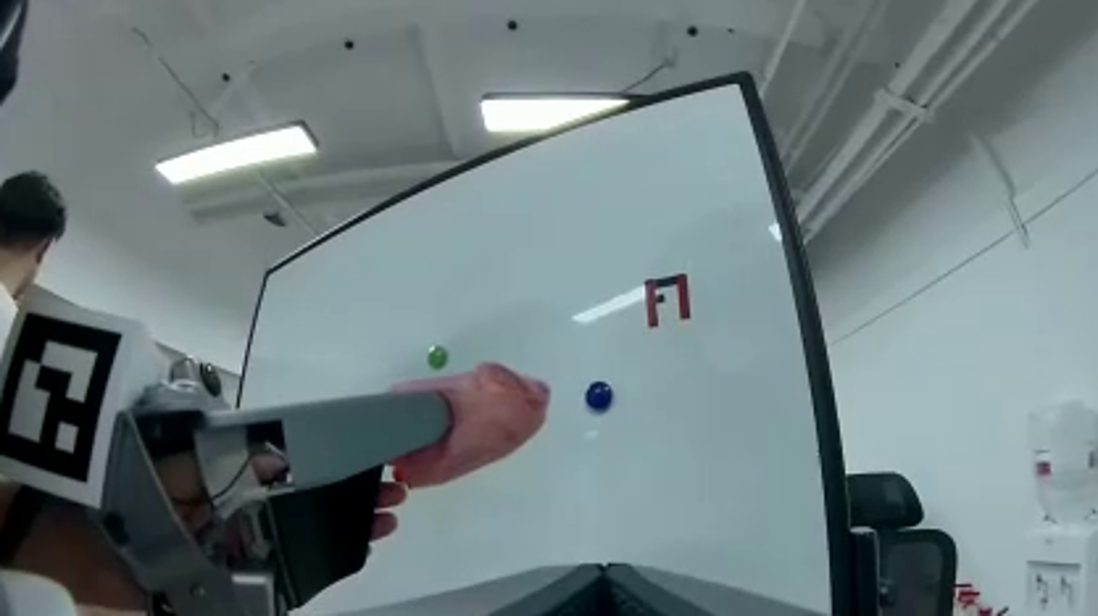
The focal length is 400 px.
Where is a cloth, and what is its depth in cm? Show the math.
Location: (470, 422)
Opposite edges: (457, 375), (481, 470)
Apparent size = √((481 - 457)² + (470 - 375)²) = 98 px
Actual size ≈ 4.8 cm
Distance from the camera = focal length · actual size / apparent size = 400 · 4.8 / 98 = 19.6 cm
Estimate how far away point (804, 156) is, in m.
2.36
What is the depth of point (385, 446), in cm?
15.1
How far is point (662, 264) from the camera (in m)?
0.44
